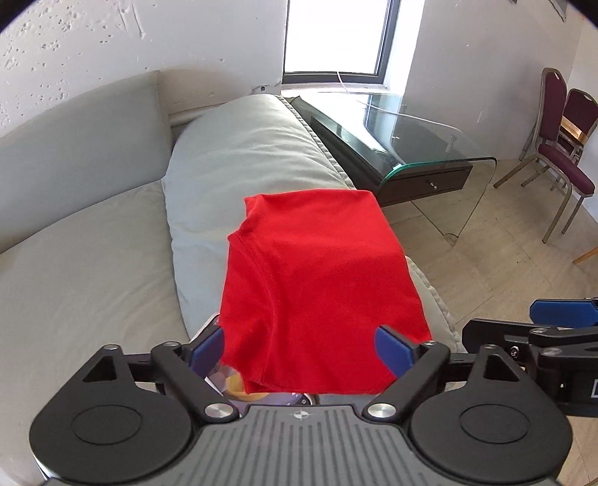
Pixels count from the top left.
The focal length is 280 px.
Question: What's the depth of pixel (x=434, y=357) in this frame? Tell me briefly.
Answer: That's 8.4 cm.

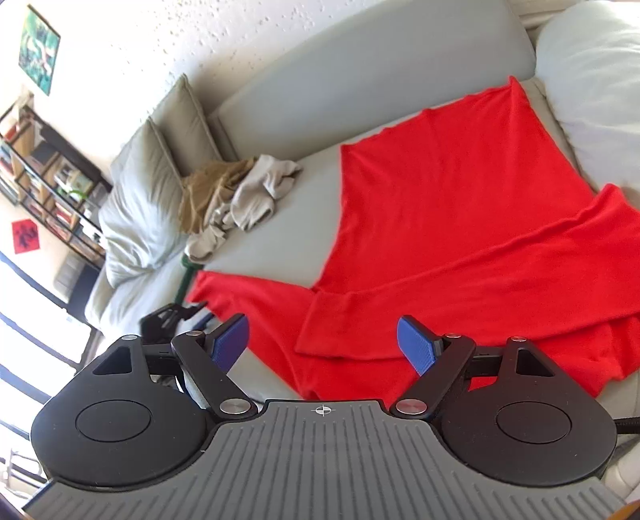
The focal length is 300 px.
Question: What's the depth of pixel (x=222, y=235) in this frame? Tell me briefly.
Answer: That's 71.3 cm.

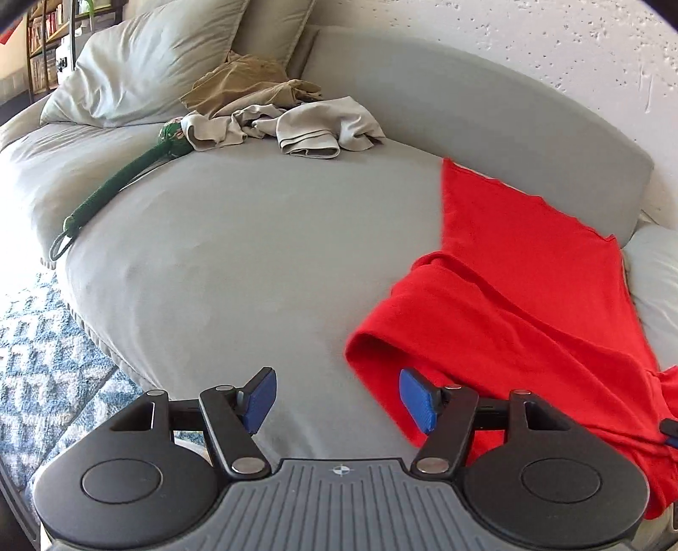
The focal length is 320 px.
Question: What's the depth of pixel (x=598, y=217) in this frame? Tell me briefly.
Answer: That's 48.2 cm.

